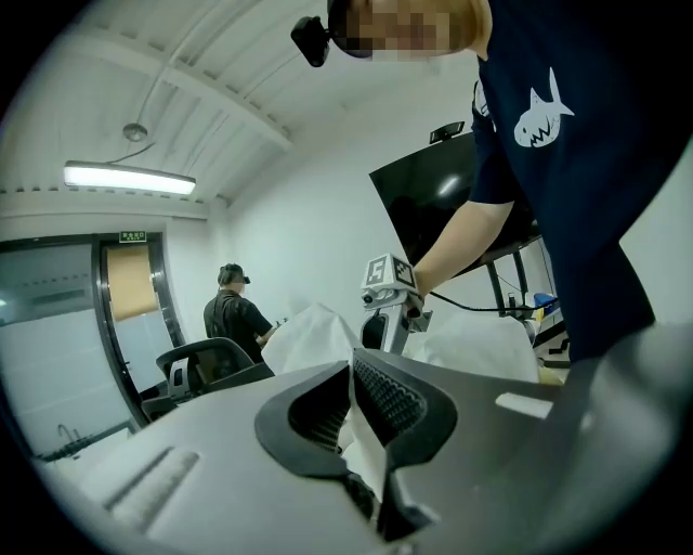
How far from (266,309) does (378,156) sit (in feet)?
6.59

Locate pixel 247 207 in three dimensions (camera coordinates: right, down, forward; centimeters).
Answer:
(-129.8, -83.5, 182.3)

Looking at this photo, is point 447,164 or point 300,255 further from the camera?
point 300,255

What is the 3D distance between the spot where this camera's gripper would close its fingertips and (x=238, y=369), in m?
0.51

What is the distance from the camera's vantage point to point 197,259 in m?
1.67

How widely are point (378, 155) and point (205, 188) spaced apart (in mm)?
2159

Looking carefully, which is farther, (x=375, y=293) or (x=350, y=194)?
(x=350, y=194)

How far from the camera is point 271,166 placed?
1628mm

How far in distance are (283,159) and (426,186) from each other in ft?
5.34

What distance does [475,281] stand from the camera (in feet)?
3.51

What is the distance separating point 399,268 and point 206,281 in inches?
94.19

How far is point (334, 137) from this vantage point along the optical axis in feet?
4.37

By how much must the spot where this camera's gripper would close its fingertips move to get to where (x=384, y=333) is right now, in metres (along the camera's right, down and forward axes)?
(0.049, 0.042, 0.133)

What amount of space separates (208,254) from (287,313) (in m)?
1.43

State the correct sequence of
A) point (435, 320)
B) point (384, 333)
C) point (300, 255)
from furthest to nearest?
point (300, 255) → point (435, 320) → point (384, 333)

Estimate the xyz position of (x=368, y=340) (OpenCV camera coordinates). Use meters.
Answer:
(0.035, 0.118, 0.269)

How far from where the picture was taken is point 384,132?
1172 millimetres

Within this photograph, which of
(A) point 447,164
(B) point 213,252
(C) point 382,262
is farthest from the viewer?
(B) point 213,252

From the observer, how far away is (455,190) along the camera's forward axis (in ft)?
2.32

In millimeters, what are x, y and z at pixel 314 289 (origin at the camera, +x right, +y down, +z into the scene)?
(-332, 169, 1566)

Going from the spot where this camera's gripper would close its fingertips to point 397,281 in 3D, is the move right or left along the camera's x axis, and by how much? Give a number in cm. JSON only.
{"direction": "right", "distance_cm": 7.2}

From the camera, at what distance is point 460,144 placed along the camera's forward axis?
2.165 feet

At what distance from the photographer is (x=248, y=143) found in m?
1.34

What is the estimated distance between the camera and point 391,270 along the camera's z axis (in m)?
0.27

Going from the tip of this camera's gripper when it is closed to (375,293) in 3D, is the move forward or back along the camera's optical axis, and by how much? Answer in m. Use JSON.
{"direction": "forward", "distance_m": 0.187}

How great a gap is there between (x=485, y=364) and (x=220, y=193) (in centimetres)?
294.8

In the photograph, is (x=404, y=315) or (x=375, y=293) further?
(x=375, y=293)
